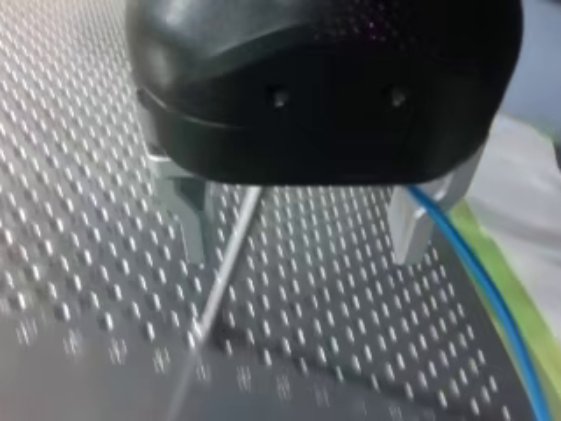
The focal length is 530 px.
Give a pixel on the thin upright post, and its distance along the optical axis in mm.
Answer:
(225, 271), 247 mm

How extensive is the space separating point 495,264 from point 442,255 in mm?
51

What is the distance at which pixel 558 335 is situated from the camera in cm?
38.2

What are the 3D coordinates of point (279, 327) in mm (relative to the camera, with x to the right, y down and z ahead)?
(0, 64, 289)

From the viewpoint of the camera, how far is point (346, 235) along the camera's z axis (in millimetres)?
392

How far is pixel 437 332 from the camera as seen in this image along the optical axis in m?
0.335

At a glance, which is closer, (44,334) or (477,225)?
(44,334)

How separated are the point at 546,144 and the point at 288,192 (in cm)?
60.8

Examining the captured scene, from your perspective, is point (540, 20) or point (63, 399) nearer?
point (63, 399)

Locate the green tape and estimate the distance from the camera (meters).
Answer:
[540, 351], 0.358 meters

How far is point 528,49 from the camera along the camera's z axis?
3.595 ft

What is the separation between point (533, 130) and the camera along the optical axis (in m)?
0.883

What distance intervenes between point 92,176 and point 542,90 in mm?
923

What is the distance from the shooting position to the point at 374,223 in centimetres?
42.1

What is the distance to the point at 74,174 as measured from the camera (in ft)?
1.103

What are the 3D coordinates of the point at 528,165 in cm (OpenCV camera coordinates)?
(33.4, -6.0, 73.5)

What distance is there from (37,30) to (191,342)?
380 mm

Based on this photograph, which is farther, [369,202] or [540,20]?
[540,20]

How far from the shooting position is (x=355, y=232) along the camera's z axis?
0.400 meters
